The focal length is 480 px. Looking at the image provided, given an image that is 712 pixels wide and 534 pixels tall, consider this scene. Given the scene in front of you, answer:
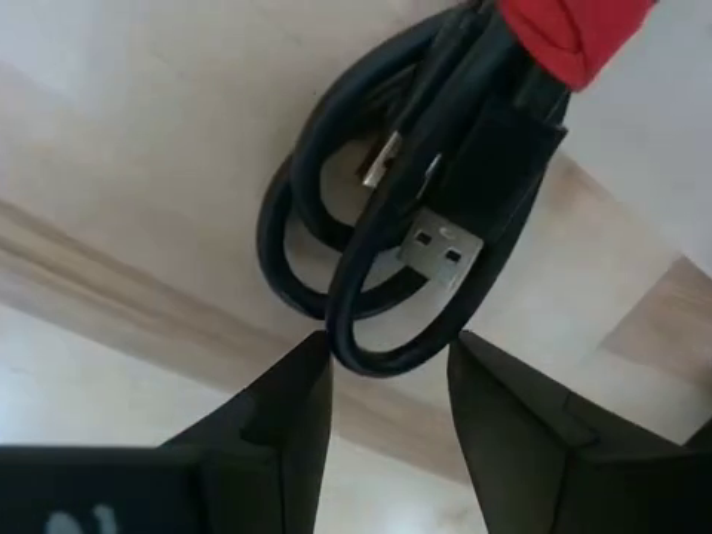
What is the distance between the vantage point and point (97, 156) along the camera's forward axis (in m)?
0.093

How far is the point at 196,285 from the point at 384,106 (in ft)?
0.187

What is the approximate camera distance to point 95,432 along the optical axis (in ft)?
0.402

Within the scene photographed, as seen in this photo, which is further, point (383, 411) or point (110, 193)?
point (383, 411)

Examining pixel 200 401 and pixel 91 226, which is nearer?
pixel 91 226

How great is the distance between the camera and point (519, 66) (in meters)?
0.076

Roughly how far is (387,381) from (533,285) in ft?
0.149

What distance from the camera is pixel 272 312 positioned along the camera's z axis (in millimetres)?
115

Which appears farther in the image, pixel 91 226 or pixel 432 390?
pixel 432 390

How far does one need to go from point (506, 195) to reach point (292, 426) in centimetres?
5.3

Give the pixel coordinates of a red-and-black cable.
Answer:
(435, 193)

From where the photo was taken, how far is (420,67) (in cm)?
8.2

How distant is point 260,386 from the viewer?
76 millimetres

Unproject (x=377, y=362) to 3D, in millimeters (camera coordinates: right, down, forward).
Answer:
(5, 21, 104)

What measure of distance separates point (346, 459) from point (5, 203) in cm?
10.7

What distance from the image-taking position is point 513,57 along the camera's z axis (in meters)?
0.075

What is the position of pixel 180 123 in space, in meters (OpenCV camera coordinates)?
(-0.034, -0.028, 0.093)

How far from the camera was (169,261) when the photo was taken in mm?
105
